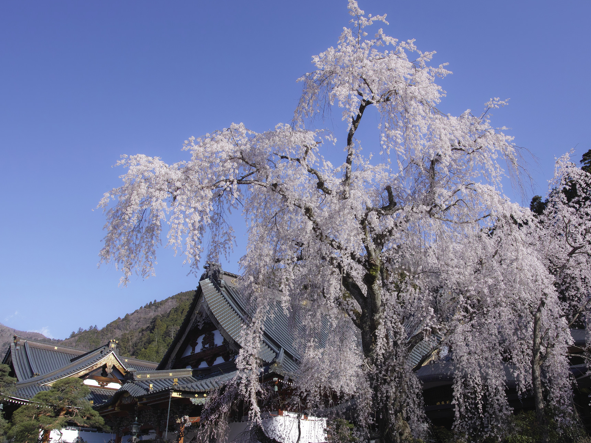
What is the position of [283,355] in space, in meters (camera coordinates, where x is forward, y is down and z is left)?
(10.91, 3.43, 0.31)

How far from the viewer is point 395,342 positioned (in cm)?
781

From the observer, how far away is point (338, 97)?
7.76 metres

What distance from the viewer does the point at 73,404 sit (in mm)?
14256

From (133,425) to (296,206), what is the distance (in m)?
8.05

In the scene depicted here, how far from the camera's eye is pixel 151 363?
94.1 feet

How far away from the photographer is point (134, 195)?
23.7ft

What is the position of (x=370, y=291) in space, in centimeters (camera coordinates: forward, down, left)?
(768, 128, -137)

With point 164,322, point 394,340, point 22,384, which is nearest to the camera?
point 394,340

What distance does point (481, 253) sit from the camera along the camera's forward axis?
328 inches

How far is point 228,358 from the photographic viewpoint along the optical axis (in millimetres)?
13864

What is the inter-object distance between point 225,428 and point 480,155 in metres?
9.54

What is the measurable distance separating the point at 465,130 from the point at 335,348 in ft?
16.6

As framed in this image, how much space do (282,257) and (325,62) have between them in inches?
153

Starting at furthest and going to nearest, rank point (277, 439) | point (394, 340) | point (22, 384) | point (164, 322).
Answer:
point (164, 322) → point (22, 384) → point (277, 439) → point (394, 340)

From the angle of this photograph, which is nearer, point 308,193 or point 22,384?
point 308,193

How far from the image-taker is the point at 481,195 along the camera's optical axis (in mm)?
7613

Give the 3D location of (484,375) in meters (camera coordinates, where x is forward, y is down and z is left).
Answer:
(9.50, 3.50, -4.30)

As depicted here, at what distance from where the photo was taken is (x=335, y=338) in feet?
29.1

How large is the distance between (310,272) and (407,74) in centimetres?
415

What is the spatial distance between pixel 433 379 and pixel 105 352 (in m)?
16.0

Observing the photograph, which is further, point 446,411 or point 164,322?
point 164,322

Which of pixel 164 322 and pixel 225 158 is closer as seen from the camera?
pixel 225 158
